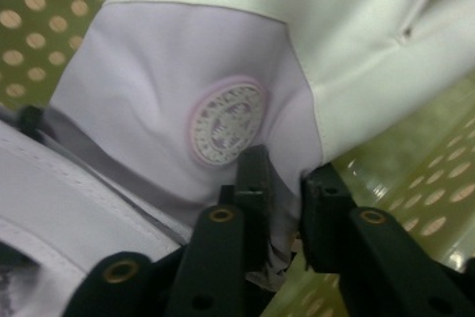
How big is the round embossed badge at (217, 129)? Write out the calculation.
Physical span: about 3.0 cm
Edges: (195, 152), (259, 88)
Span in the image = sqrt((259 - 195)^2 + (152 - 88)^2) = 91 px
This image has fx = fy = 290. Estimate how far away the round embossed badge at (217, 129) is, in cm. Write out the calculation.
Depth = focal length * physical span / span in the image = 290 * 3.0 / 91 = 9.6 cm
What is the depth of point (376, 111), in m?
0.093
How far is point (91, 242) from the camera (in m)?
0.086
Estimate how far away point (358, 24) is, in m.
0.088
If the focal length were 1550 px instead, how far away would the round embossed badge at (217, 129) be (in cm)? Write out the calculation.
Depth = focal length * physical span / span in the image = 1550 * 3.0 / 91 = 51.1 cm
